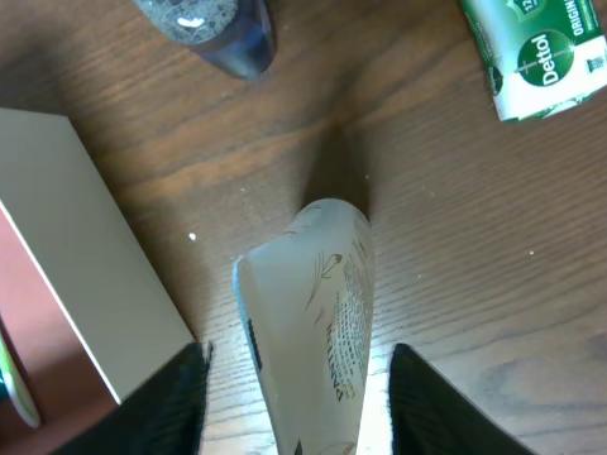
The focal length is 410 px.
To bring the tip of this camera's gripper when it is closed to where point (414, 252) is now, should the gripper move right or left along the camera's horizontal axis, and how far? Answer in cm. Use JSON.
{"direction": "right", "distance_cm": 7.3}

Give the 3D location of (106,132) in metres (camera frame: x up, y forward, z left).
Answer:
(0.064, 0.273, 0.132)

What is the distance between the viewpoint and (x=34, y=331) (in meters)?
0.301

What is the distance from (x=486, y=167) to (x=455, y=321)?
0.102 metres

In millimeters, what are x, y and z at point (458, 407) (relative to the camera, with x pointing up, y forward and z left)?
(-29, 66, -25)

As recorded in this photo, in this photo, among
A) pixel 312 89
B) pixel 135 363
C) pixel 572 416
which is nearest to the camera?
pixel 135 363

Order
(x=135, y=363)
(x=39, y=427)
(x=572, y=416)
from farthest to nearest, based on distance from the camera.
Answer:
(x=39, y=427) > (x=572, y=416) > (x=135, y=363)

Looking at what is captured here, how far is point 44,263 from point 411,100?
220mm

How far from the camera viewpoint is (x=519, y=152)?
250mm

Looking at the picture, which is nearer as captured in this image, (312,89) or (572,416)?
(312,89)

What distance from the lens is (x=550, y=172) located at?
250 mm

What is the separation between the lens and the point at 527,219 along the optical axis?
0.256 meters

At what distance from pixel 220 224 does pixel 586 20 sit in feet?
0.767

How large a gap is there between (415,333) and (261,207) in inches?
5.24

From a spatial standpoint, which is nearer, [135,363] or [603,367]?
[135,363]

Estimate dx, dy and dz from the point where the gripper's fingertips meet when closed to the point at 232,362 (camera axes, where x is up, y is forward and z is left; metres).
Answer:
(-0.062, 0.199, 0.050)

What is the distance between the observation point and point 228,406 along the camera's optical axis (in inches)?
11.84

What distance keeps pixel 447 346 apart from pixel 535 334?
0.186 feet

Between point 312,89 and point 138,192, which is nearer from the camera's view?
point 312,89

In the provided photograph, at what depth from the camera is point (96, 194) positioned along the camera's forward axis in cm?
26.0

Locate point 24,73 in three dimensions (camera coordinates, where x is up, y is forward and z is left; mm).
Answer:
(104, 271, 189)

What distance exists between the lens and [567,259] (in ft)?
0.848

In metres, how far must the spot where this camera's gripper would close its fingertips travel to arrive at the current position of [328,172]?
0.183

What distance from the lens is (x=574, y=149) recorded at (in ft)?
0.809

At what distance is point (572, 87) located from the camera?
214 mm

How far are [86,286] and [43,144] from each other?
9.1cm

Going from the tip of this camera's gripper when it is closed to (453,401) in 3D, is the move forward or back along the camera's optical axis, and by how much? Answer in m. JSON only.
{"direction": "back", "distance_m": 0.027}
